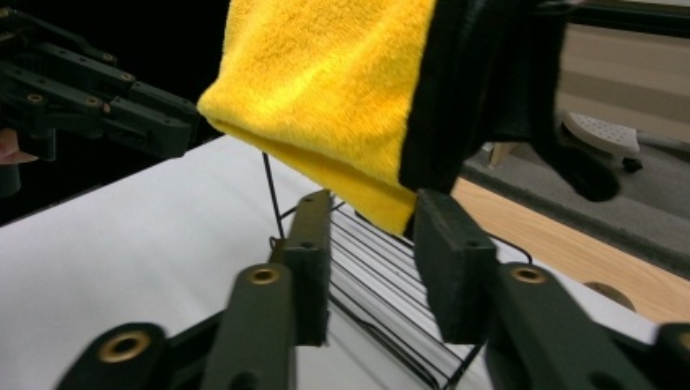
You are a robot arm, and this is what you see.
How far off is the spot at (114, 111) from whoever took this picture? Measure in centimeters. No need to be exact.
18 cm
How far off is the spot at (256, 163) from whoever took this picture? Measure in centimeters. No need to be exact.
53 cm
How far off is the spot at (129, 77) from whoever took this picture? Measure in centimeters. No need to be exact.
21 cm
